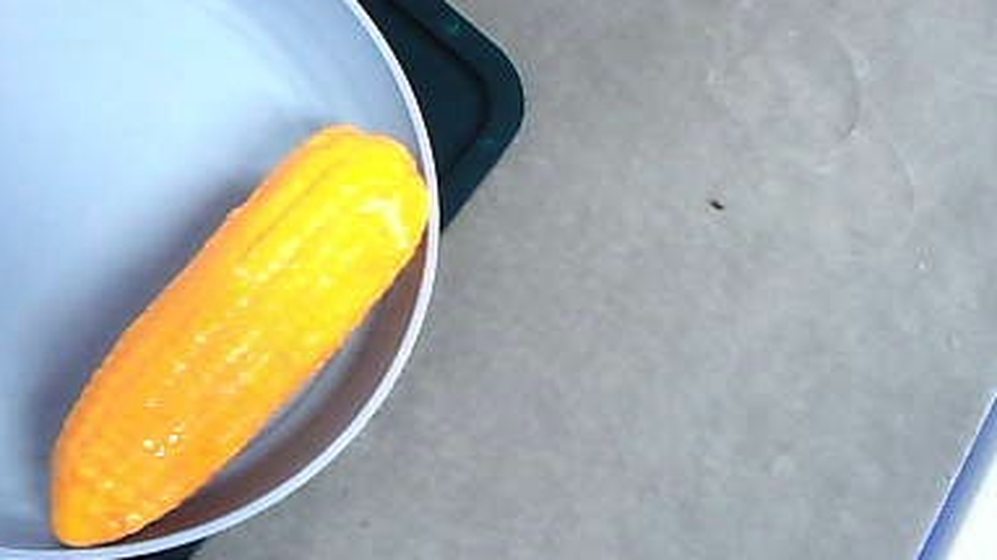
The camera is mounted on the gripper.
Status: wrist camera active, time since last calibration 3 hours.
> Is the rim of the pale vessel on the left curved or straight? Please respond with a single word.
Curved
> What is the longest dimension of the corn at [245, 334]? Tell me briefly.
Best guess, 139 mm.
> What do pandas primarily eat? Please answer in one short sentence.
Giant pandas primarily eat bamboo.
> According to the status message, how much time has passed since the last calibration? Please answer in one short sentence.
It has been 3 hours since the last calibration.
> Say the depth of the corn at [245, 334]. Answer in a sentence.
It's roughly 303 mm from the lens.
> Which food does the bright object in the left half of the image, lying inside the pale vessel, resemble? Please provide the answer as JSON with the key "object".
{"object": "corn"}
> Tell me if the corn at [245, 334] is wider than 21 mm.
yep
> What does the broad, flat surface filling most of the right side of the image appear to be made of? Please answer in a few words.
Stone or concrete
